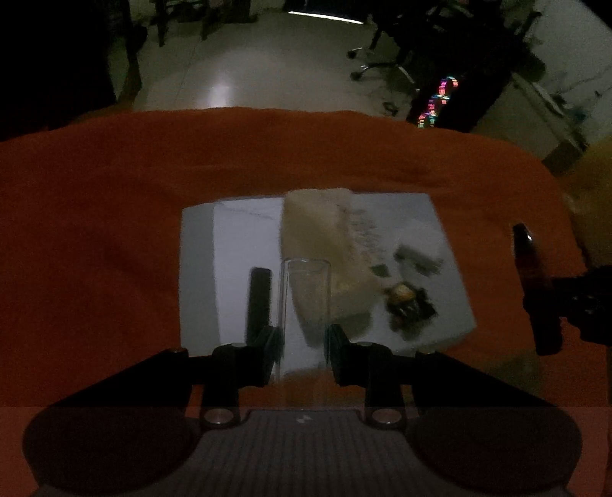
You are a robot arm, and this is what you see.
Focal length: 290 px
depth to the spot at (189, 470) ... 3.9 cm
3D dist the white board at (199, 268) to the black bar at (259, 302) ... 9.4 cm
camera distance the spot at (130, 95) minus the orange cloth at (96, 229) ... 69.7 cm
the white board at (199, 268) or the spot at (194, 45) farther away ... The spot at (194, 45)
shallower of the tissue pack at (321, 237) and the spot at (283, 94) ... The tissue pack at (321, 237)
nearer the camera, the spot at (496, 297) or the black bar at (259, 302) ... The black bar at (259, 302)
